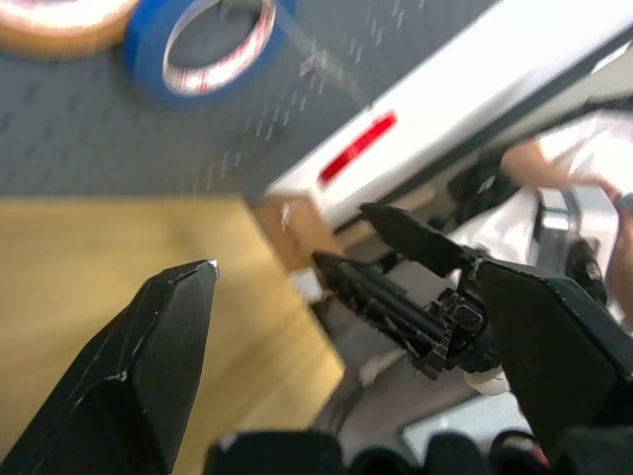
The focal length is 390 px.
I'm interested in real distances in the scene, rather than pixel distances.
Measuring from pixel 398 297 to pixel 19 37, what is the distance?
199 mm

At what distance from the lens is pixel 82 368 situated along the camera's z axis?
6.2 centimetres

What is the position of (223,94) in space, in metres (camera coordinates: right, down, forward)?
(-0.070, -0.111, 0.299)

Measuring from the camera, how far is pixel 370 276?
19.0 cm

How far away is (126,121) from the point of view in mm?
270

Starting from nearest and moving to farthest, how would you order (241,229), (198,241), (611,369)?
(611,369) < (198,241) < (241,229)

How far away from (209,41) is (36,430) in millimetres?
244

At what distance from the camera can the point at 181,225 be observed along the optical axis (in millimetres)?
424

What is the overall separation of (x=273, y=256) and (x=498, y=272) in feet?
1.506

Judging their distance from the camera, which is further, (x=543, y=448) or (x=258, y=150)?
(x=258, y=150)

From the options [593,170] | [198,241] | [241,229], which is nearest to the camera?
[198,241]

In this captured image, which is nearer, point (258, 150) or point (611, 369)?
point (611, 369)

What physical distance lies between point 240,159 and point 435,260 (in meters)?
0.281

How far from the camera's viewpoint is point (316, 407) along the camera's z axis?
425 millimetres

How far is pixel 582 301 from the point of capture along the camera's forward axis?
73 millimetres

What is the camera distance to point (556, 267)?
0.171 m

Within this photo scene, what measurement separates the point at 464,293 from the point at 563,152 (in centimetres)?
93.0

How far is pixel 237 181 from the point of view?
0.506 m

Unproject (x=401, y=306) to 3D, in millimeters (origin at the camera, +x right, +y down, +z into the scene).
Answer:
(40, 31, 182)

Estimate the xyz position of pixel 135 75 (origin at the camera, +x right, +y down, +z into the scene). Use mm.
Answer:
(-99, -90, 215)

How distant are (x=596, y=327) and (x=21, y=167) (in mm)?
312

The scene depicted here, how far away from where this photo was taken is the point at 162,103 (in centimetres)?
25.7

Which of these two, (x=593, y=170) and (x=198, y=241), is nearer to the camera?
(x=198, y=241)
